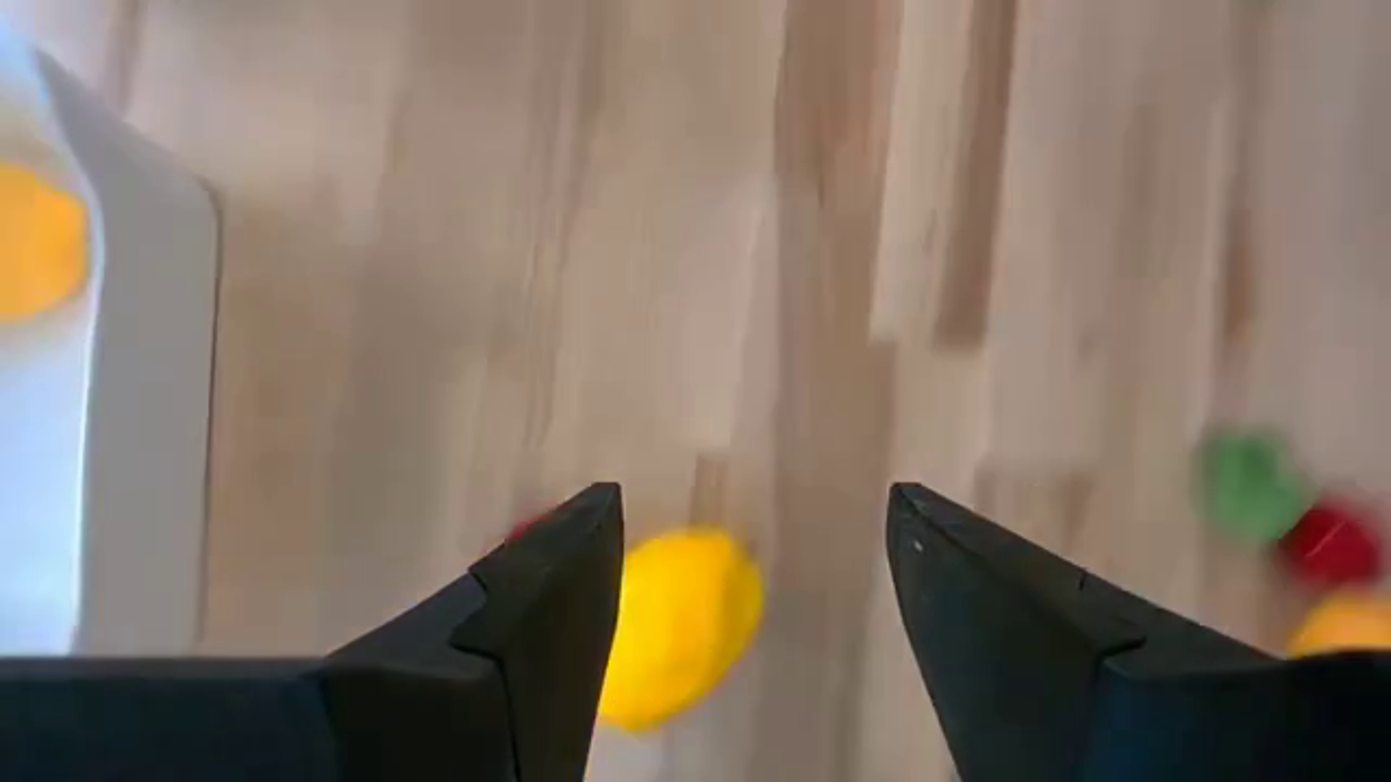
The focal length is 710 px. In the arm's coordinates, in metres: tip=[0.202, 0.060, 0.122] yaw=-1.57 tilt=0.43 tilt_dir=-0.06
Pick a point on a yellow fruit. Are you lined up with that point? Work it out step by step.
Yellow fruit: pixel (679, 626)
Where the gripper would land: (720, 483)
Error right in the image: about -0.014 m
Error up in the image: about -0.038 m
Image right, in the arm's axes = (cos(yaw), sin(yaw)) = (cos(-1.57), sin(-1.57)) = (0.001, -1.000)
Image up, in the arm's axes = (-sin(yaw), cos(yaw)) = (1.000, 0.001)
Move = error right * image right + error up * image up = -0.014 * (0.001, -1.000) + (-0.038) * (1.000, 0.001) = (-0.038, 0.014) m
Goal = tip + move = (0.202, 0.060) + (-0.038, 0.014) = (0.164, 0.074) m
Length of the move = sqrt((-0.038)^2 + 0.014^2) = 0.040 m
Lined up (within 0.02 m)? 0.040 >= 0.02, so no
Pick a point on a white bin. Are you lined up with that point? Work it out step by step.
White bin: pixel (133, 392)
Where the gripper would land: (720, 483)
Error right in the image: about -0.166 m
Error up in the image: about 0.027 m
Image right, in the arm's axes = (cos(yaw), sin(yaw)) = (cos(-1.57), sin(-1.57)) = (0.001, -1.000)
Image up, in the arm's axes = (-sin(yaw), cos(yaw)) = (1.000, 0.001)
Move = error right * image right + error up * image up = -0.166 * (0.001, -1.000) + 0.027 * (1.000, 0.001) = (0.027, 0.166) m
Goal = tip + move = (0.202, 0.060) + (0.027, 0.166) = (0.229, 0.226) m
Length of the move = sqrt(0.027^2 + 0.166^2) = 0.168 m
Lined up (within 0.02 m)? 0.168 >= 0.02, so no
